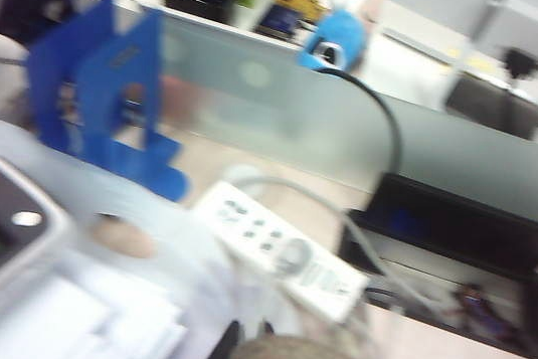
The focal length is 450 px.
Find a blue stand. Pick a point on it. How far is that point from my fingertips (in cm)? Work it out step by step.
Where the fingertips would meet: pixel (250, 330), depth ≈ 9.5 cm
Blue stand: pixel (70, 50), depth ≈ 44.3 cm
Ahead = object depth - fingertip depth = 44.3 - 9.5 = 34.8 cm
Right of the fingertips ≈ -20.7 cm
Down from the fingertips ≈ -13.1 cm
Total distance = √(ahead² + right² + down²) = √(34.8² + (-20.7)² + (-13.1)²) = 42.6 cm
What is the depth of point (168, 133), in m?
0.62
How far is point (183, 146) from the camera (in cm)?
60.5
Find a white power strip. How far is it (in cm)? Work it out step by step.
Pixel: (328, 286)
Edge pixels: (200, 198), (354, 304)
Span in pixels = √((354 - 200)² + (304 - 198)²) = 187 px
Real span ≈ 20.2 cm
Depth = focal length × real span / span in pixels = 450 × 20.2 / 187 = 48.6 cm
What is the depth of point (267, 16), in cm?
78.3
